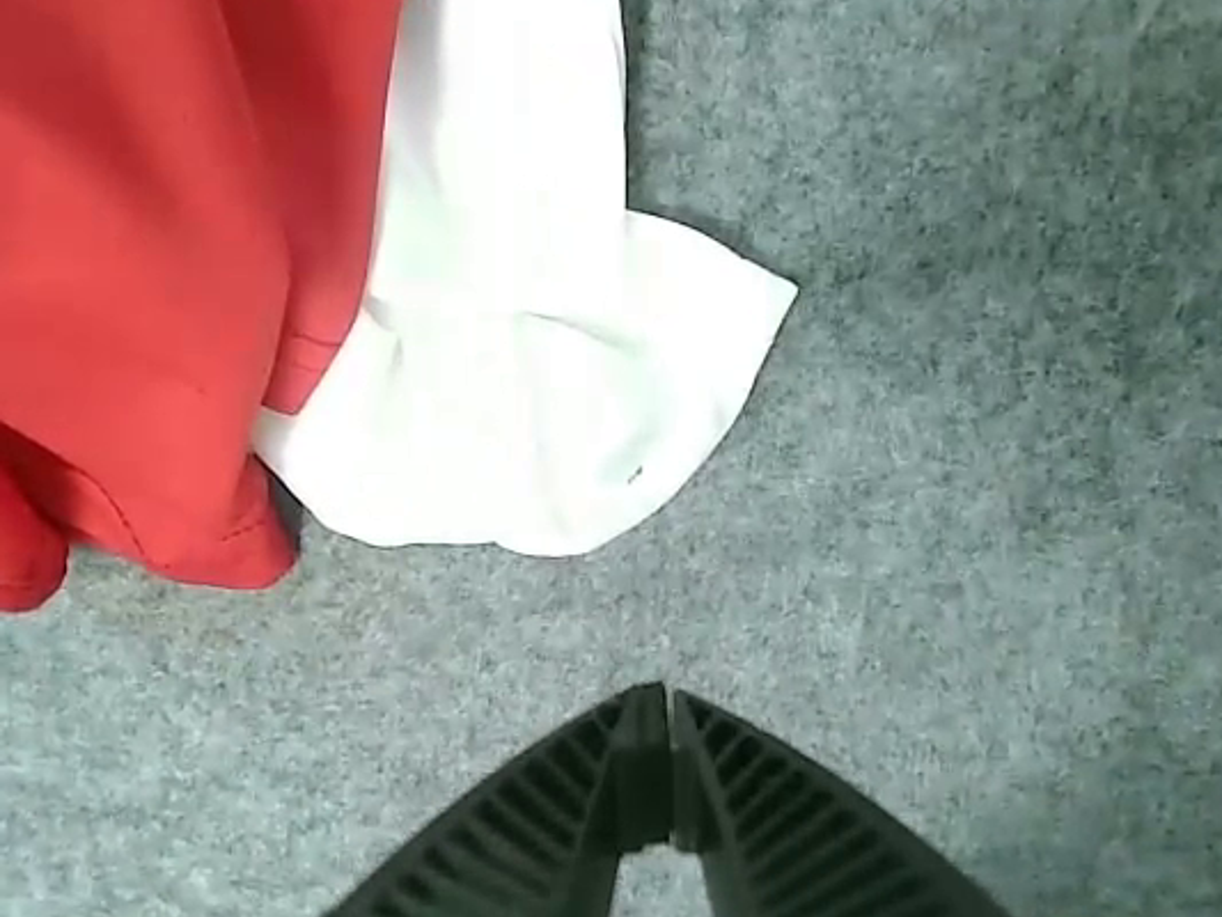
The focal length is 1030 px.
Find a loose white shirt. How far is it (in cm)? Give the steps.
Location: (539, 374)
Edges: (460, 544), (625, 75)
Size in the image = sqrt((625 - 460)^2 + (544 - 75)^2) = 497 px
Actual size: about 9.7 cm
Distance = focal length * actual size / size in the image = 1030 * 9.7 / 497 = 20.1 cm
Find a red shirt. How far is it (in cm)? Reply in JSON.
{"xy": [161, 260], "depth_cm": 15.4}
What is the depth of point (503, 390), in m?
0.200
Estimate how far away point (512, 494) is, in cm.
20.0
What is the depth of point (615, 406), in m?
0.204
